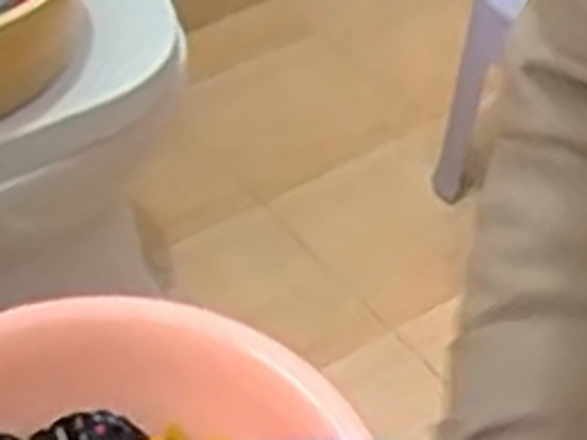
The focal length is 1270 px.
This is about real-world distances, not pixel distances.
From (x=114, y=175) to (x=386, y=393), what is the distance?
406 mm

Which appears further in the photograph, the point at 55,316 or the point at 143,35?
the point at 143,35

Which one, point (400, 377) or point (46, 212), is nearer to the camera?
point (46, 212)

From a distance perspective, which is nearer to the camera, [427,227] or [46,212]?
[46,212]

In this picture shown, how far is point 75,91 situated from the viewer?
48.81 inches

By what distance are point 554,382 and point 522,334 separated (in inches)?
0.52

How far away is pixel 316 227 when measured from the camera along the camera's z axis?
176.1 cm

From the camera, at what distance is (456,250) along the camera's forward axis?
173.4 centimetres

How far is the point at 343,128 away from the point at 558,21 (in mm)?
1581

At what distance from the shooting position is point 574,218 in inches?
11.17

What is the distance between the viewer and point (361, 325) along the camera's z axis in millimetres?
1674

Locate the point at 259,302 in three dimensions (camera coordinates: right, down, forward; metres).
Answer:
(-0.045, 0.109, 1.666)

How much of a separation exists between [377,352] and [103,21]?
50.8 centimetres

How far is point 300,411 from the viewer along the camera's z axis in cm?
99.4

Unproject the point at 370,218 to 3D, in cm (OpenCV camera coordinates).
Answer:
(10.7, -0.1, 177.2)

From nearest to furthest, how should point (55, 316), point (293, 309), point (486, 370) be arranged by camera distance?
point (486, 370)
point (55, 316)
point (293, 309)

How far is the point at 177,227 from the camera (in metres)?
1.749

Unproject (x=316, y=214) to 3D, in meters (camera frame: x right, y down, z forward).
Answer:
(0.031, -0.008, 1.775)

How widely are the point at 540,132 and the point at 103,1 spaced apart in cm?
103.0

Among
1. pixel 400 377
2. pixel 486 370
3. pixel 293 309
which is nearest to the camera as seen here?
pixel 486 370

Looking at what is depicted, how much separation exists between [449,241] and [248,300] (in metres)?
0.291

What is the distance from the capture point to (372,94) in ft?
6.229

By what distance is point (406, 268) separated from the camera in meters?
1.724
